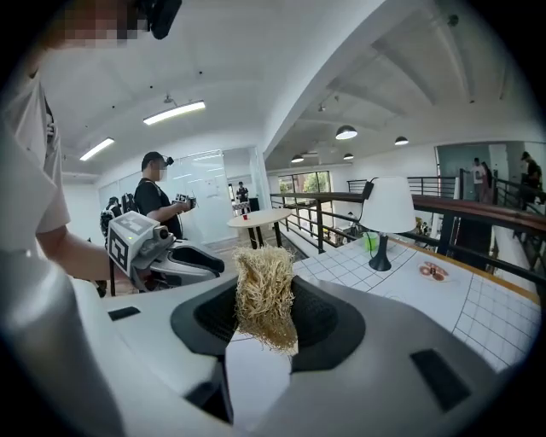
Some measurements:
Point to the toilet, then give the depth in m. I can't tell, because I don't see any toilet.
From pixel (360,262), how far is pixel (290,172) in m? Roughly 6.12 metres
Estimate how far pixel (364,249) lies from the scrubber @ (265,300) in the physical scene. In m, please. Roughly 0.73 metres
